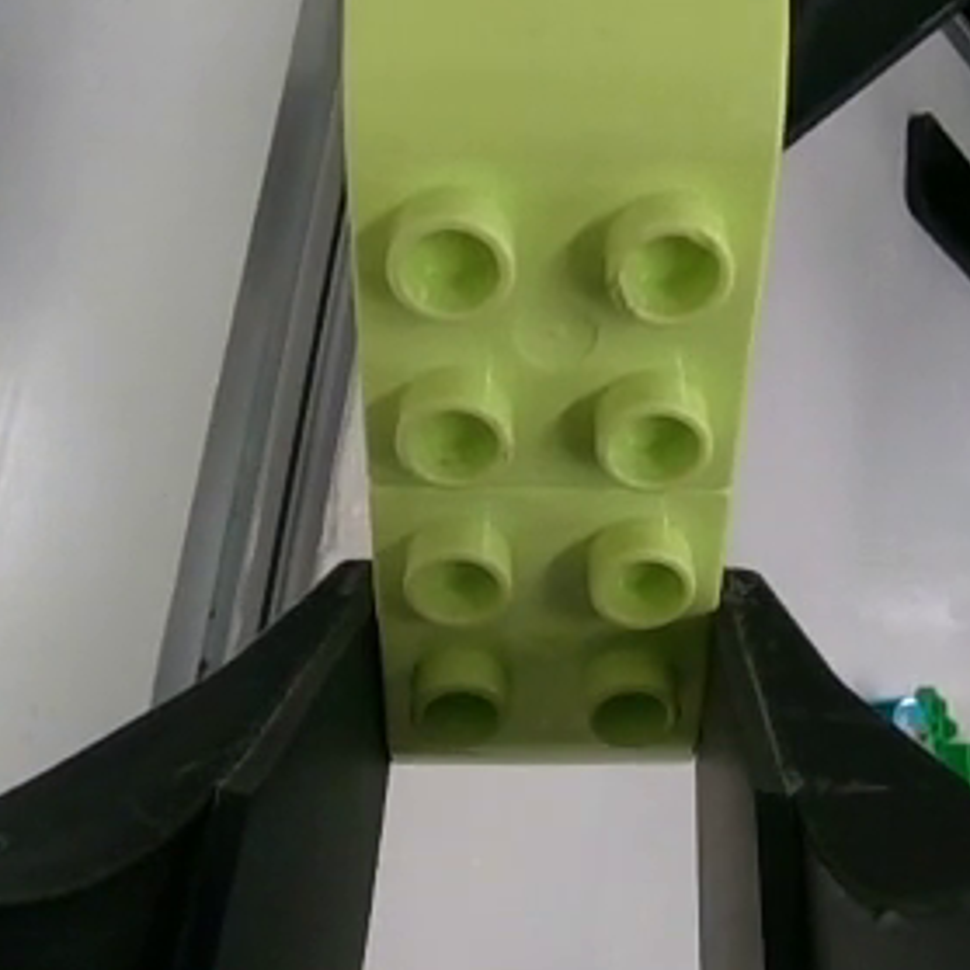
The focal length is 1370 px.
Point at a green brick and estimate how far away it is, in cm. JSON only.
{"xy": [568, 1], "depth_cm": 9.8}
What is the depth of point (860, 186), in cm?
78.3
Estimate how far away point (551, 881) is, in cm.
48.0
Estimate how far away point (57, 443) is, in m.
0.363
